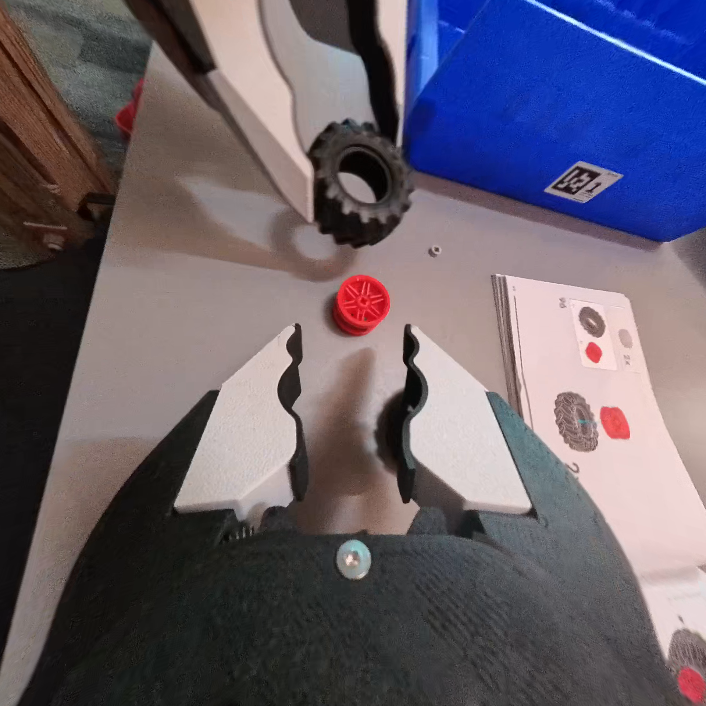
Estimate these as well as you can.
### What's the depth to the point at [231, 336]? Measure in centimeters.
The point at [231, 336] sits about 16 cm away.

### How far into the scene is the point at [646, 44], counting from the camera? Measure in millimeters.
Approximately 286 mm.

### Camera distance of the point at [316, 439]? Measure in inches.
Estimated at 6 in.

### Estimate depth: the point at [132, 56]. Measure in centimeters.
Maybe 104 cm.

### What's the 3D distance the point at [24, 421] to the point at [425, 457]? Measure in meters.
Roughly 0.19 m.

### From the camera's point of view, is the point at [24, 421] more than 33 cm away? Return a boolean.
false

